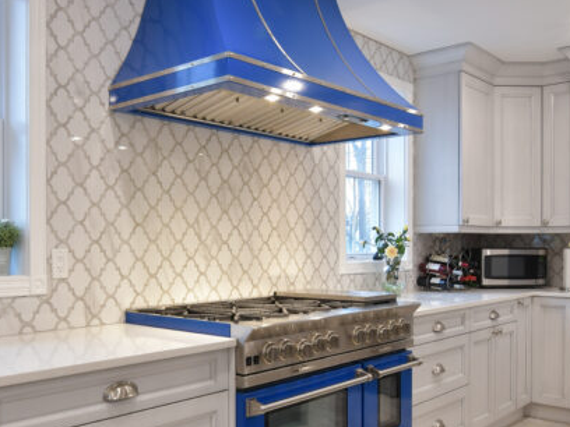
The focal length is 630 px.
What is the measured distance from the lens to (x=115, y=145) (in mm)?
2667

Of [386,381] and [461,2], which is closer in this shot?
[386,381]

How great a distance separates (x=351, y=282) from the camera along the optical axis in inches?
161

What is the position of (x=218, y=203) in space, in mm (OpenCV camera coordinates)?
(-334, -49, 3143)

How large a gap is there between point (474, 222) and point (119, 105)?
114 inches

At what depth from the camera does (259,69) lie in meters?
2.39

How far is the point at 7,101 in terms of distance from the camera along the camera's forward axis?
2.43 m

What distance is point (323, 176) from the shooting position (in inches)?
154

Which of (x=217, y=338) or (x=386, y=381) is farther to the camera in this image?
(x=386, y=381)

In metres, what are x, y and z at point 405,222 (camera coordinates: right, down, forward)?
(0.86, 0.07, 4.62)

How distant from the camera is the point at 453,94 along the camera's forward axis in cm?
459

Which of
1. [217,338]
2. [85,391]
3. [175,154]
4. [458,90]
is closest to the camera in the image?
[85,391]

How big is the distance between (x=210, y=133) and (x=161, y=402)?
1518 millimetres

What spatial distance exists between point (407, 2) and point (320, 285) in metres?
1.69

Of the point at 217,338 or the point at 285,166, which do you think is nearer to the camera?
the point at 217,338

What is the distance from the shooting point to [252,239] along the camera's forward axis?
334 centimetres

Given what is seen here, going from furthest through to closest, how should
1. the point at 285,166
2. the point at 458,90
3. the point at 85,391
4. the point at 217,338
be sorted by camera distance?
the point at 458,90, the point at 285,166, the point at 217,338, the point at 85,391

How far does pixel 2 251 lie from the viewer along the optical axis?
7.55 feet

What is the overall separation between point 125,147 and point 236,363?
42.7 inches

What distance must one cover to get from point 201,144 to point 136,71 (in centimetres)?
55

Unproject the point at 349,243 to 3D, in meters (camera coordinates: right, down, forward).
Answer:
(0.43, 0.21, 4.30)

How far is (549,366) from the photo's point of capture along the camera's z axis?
4.58m

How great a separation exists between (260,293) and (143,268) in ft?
2.66
